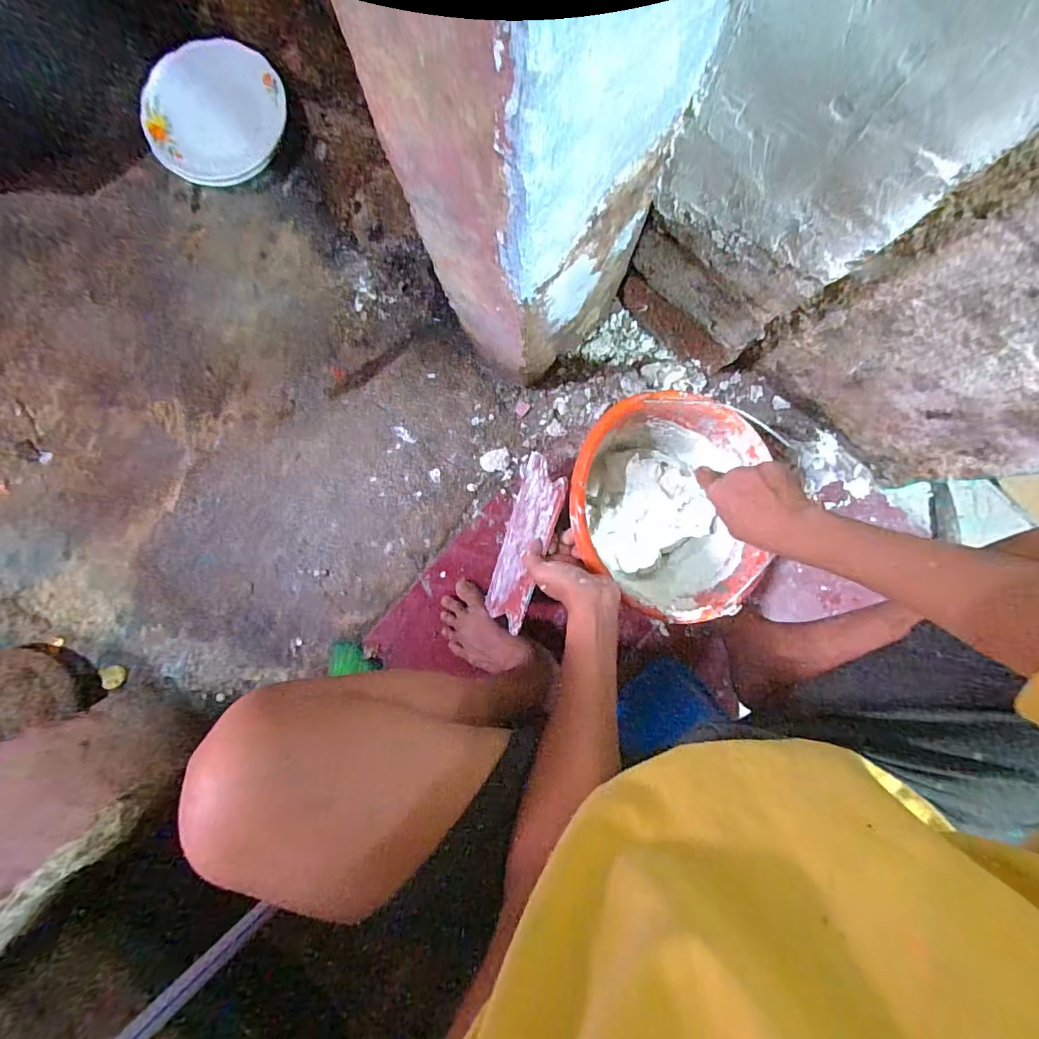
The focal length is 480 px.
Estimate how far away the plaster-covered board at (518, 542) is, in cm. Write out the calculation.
Opposite edges: (540, 452), (494, 619)
Actual span ≈ 20.8 cm
Span in pixels = √((540 - 494)² + (619 - 452)²) = 173 px
Distance from the camera = focal length × actual span / span in pixels = 480 × 20.8 / 173 = 57.7 cm
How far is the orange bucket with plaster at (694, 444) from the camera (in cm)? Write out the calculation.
Opposite edges: (671, 389), (671, 623)
Actual span ≈ 27.6 cm
Span in pixels = 623 - 389 = 234 px
Distance from the camera = focal length × actual span / span in pixels = 480 × 27.6 / 234 = 56.6 cm
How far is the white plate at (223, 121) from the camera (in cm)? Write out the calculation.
Opposite edges: (213, 37), (213, 188)
Actual span ≈ 22.4 cm
Span in pixels = 188 - 37 = 151 px
Distance from the camera = focal length × actual span / span in pixels = 480 × 22.4 / 151 = 71.2 cm
